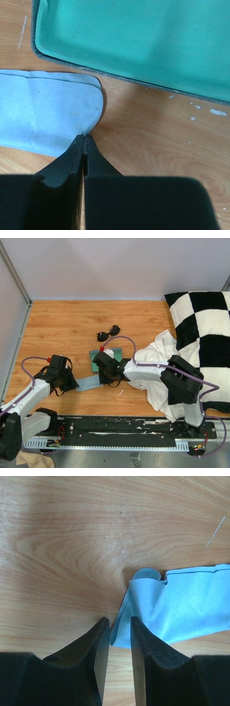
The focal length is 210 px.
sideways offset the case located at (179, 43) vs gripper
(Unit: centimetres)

right: 5.1 cm

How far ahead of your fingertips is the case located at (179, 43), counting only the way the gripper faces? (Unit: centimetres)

1.6 cm

